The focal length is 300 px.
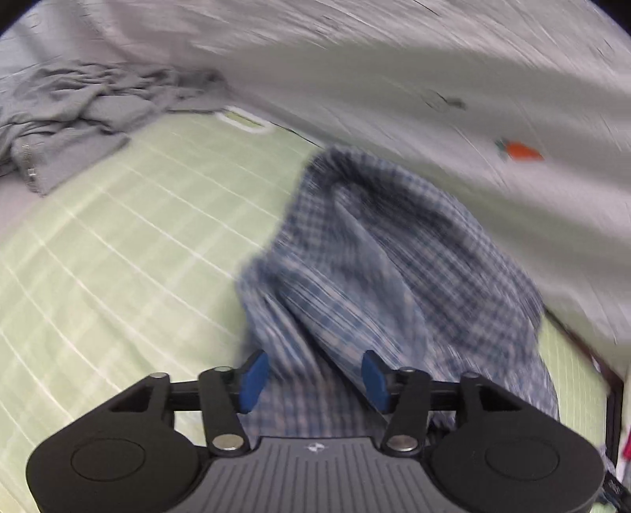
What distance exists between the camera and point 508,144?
311 mm

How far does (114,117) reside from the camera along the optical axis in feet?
0.908

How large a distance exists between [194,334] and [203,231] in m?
0.108

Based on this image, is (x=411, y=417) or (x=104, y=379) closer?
(x=411, y=417)

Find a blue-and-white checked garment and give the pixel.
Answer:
[394, 252]

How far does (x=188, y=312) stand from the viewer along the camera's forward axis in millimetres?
230

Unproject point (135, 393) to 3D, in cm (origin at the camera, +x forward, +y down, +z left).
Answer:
(7.8, 3.4, 5.8)

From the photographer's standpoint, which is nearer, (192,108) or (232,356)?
(232,356)

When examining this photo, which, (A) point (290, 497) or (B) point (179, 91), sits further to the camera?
(B) point (179, 91)

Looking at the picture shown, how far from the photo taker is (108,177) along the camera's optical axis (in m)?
0.264

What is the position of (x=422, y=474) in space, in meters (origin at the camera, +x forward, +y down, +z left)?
(0.049, 0.038, -0.022)

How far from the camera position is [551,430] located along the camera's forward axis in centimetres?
5.2

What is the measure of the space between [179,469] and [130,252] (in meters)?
0.246

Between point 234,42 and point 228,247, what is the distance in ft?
1.087

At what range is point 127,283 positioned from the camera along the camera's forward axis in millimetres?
221

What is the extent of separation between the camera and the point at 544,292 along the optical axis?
421mm

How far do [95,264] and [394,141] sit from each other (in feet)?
1.320

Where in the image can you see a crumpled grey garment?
(71, 118)

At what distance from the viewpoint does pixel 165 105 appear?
345 mm

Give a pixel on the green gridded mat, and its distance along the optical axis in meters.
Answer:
(118, 257), 0.228 meters
